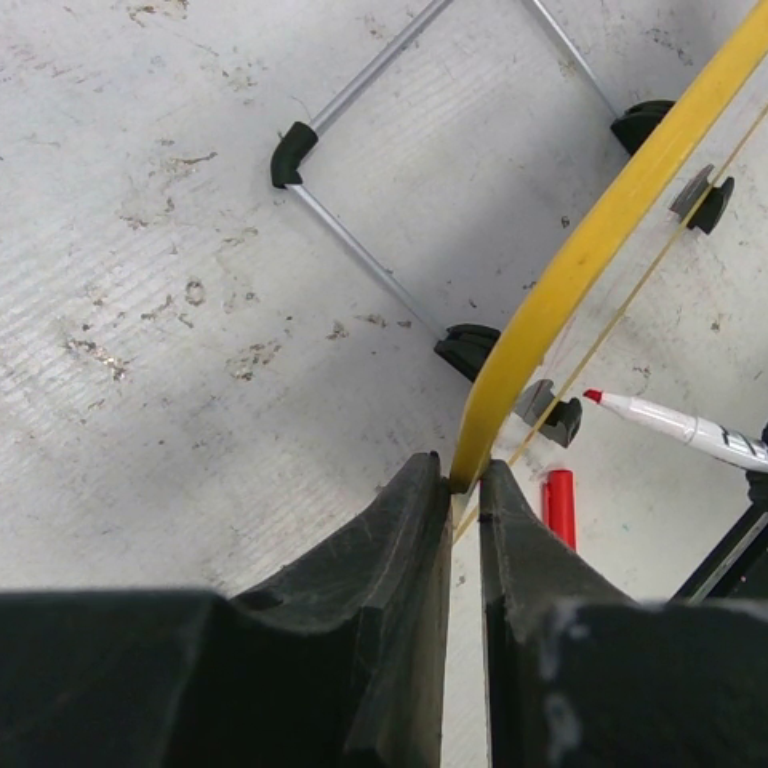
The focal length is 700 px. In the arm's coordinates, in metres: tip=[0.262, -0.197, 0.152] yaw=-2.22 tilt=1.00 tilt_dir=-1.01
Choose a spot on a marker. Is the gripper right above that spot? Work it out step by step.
Marker: pixel (700, 432)
Going straight down, the gripper lands at: (306, 440)
Error right in the image ≈ 0.085 m
Error up in the image ≈ 0.007 m
Image right, in the arm's axes = (cos(yaw), sin(yaw)) = (cos(-2.22), sin(-2.22)) = (-0.605, -0.797)
Image up, in the arm's axes = (-sin(yaw), cos(yaw)) = (0.797, -0.605)
Move = error right × image right + error up × image up = 0.085 × (-0.605, -0.797) + 0.007 × (0.797, -0.605) = (-0.046, -0.072) m
New position = tip + move = (0.262, -0.197) + (-0.046, -0.072) = (0.216, -0.269) m
Length of the move = √((-0.046)² + (-0.072)²) = 0.085 m
Lined up (within 0.02 m)? 0.085 ≥ 0.02, so no
